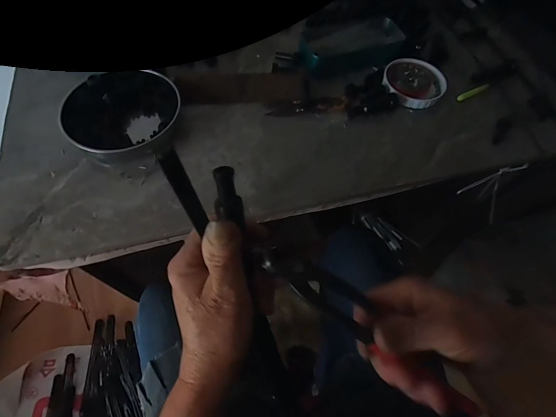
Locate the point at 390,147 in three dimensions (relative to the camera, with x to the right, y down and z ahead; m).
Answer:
(0.149, -0.080, 0.407)

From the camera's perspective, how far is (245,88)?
1.412 feet

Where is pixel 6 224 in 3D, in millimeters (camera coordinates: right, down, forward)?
(-291, 17, 330)

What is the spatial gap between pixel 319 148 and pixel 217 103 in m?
0.155

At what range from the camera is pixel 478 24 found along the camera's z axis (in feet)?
1.841

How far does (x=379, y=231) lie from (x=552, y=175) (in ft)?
1.896

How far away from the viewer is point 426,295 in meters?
0.236

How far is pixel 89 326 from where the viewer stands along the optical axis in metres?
1.022

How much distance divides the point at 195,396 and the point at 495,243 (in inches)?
37.47

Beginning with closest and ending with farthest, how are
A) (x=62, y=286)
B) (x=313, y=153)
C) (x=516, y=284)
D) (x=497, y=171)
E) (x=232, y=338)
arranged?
(x=232, y=338), (x=313, y=153), (x=62, y=286), (x=497, y=171), (x=516, y=284)

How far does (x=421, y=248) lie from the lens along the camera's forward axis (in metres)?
1.071

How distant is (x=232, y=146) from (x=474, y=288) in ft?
2.986

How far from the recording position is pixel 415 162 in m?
0.396

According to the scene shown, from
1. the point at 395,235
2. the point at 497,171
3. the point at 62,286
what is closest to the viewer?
the point at 62,286

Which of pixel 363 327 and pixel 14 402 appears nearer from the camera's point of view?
pixel 363 327

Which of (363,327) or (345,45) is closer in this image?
(363,327)

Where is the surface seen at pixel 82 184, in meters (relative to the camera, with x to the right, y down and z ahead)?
(-0.230, -0.029, 0.362)

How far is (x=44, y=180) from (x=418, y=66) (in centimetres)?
53.8

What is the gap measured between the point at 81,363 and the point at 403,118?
1129 millimetres

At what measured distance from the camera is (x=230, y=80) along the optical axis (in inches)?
16.81

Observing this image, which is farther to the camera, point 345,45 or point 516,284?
point 516,284

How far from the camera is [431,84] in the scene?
1.502ft

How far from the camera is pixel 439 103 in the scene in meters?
0.449
